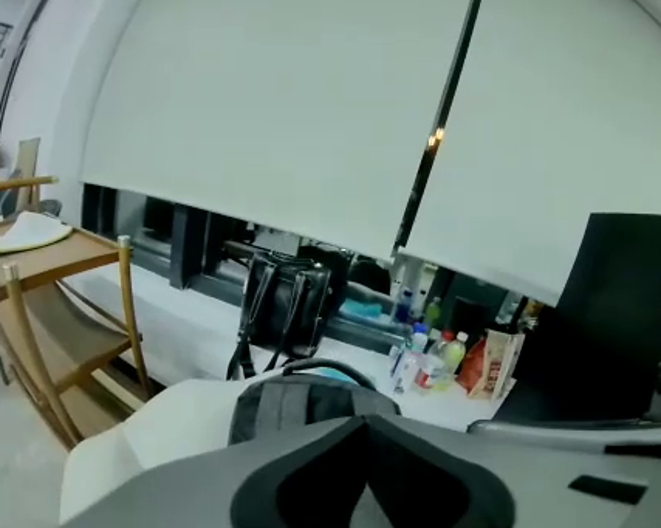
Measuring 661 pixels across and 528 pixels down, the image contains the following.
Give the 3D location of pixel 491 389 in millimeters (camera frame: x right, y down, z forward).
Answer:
(535, 419, 599)

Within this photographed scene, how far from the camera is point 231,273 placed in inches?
44.91

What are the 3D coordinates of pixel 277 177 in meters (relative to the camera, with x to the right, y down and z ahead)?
(-0.164, -0.266, 0.712)

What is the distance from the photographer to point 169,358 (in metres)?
0.713

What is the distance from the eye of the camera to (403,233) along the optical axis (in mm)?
661

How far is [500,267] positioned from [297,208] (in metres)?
0.645

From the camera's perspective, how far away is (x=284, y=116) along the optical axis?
2.224 ft

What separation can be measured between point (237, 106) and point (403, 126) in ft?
1.759

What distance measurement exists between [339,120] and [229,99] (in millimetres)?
397

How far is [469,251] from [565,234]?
1.141ft

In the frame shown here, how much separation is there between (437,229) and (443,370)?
43.9 centimetres

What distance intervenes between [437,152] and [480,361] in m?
0.671

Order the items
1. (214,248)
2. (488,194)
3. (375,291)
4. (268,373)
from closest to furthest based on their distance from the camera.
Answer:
(268,373) < (488,194) < (214,248) < (375,291)

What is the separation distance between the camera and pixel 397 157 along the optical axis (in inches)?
24.48

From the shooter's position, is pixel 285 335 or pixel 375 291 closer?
pixel 285 335

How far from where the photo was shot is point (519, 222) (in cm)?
56.2

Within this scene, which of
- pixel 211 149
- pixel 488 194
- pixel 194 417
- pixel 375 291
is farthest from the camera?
pixel 375 291

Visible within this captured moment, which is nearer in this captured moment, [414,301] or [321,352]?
[321,352]

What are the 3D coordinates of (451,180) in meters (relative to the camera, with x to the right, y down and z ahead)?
(0.334, -0.248, 0.598)

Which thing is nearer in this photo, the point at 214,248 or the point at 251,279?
the point at 251,279

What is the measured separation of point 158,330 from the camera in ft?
2.342

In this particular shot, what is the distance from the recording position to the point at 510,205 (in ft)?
1.847

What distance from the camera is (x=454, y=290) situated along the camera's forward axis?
1053 mm
